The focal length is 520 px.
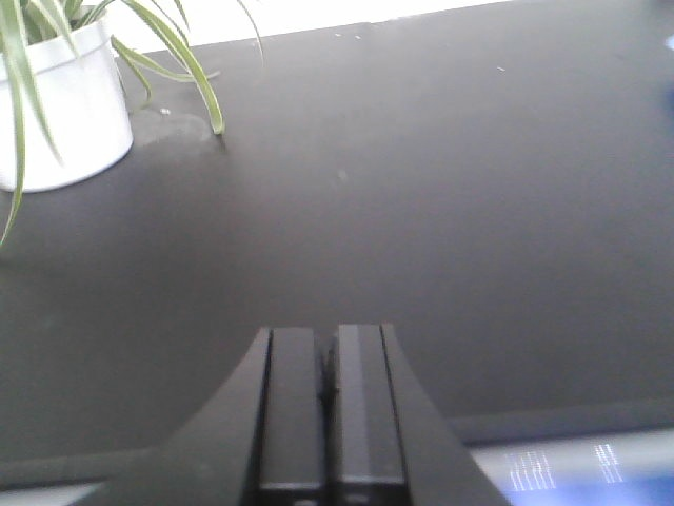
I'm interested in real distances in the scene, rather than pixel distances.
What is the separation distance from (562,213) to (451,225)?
0.076 meters

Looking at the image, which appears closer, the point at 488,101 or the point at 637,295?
the point at 637,295

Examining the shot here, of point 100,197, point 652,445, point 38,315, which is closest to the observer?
point 652,445

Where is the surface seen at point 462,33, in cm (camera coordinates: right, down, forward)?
(18.6, -27.0, 71.0)

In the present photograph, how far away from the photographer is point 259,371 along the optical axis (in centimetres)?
10.1

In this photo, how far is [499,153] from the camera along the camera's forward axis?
43.9 centimetres

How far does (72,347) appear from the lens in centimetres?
32.1

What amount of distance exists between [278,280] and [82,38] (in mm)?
291

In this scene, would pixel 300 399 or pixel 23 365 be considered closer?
pixel 300 399

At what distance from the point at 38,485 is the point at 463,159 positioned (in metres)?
0.365

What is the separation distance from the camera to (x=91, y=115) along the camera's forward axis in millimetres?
493

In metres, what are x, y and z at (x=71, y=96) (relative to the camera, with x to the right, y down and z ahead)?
(-0.230, -0.122, 0.471)

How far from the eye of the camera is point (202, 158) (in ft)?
1.670

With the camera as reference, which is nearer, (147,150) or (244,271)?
(244,271)

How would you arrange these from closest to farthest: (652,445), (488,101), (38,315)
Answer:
(652,445) < (38,315) < (488,101)

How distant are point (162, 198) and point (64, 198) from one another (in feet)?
0.323

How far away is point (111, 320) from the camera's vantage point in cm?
33.6

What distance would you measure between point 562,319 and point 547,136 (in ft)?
0.714

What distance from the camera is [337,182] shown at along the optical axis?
43.6 cm

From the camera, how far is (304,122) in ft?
1.790

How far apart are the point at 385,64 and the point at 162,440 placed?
52.5 centimetres

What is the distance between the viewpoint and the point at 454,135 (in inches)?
18.70

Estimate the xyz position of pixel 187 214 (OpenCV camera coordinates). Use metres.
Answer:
(-0.114, -0.014, 0.427)
